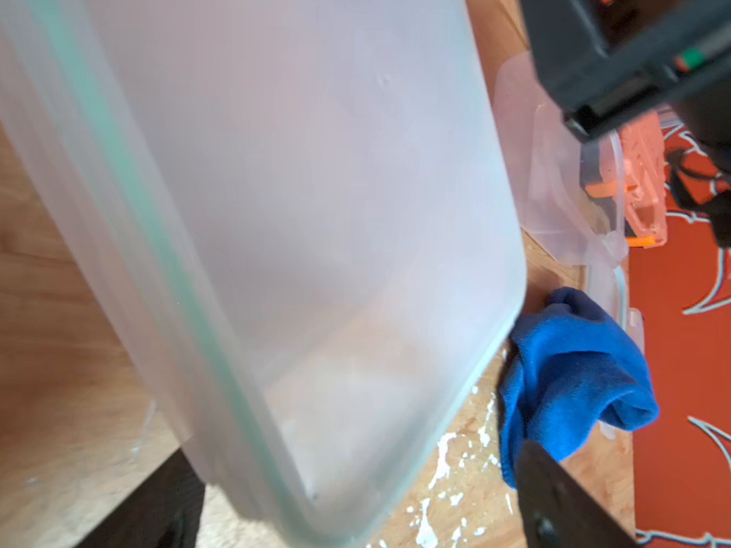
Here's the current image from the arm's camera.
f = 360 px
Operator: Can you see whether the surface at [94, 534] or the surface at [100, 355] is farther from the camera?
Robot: The surface at [100, 355].
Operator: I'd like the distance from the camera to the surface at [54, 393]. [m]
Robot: 0.104 meters.
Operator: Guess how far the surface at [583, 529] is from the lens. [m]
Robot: 0.071 meters.
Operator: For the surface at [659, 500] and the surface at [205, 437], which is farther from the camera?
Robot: The surface at [659, 500].
